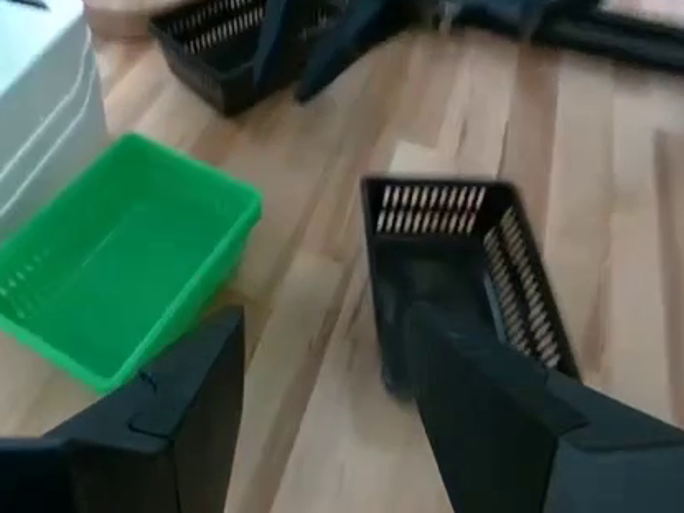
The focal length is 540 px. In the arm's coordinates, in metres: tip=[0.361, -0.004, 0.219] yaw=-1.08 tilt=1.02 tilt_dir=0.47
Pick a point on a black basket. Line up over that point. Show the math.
Black basket: at (454, 258)
Going straight down, the gripper lands: below the image
Gap right in the image ≈ 0.131 m
Gap up in the image ≈ 0.193 m
Image right, in the arm's axes = (cos(yaw), sin(yaw)) = (cos(-1.08), sin(-1.08)) = (0.471, -0.882)
Image up, in the arm's axes = (-sin(yaw), cos(yaw)) = (0.882, 0.471)
Move = gap right × image right + gap up × image up = 0.131 × (0.471, -0.882) + 0.193 × (0.882, 0.471) = (0.232, -0.025) m
New position = tip + move = (0.361, -0.004) + (0.232, -0.025) = (0.593, -0.029) m
Distance to move = √(0.232² + (-0.025)²) = 0.233 m
Lined up before moving (within 0.02 m)? 0.233 ≥ 0.02, so no
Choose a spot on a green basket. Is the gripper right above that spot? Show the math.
Green basket: at (99, 282)
Going straight down, the gripper lands: below the image
Gap right in the image ≈ -0.135 m
Gap up in the image ≈ 0.158 m
Image right, in the arm's axes = (cos(yaw), sin(yaw)) = (cos(-1.08), sin(-1.08)) = (0.471, -0.882)
Image up, in the arm's axes = (-sin(yaw), cos(yaw)) = (0.882, 0.471)
Move = gap right × image right + gap up × image up = -0.135 × (0.471, -0.882) + 0.158 × (0.882, 0.471) = (0.076, 0.193) m
New position = tip + move = (0.361, -0.004) + (0.076, 0.193) = (0.437, 0.189) m
Distance to move = √(0.076² + 0.193²) = 0.207 m
Lined up (within 0.02 m)? 0.207 ≥ 0.02, so no
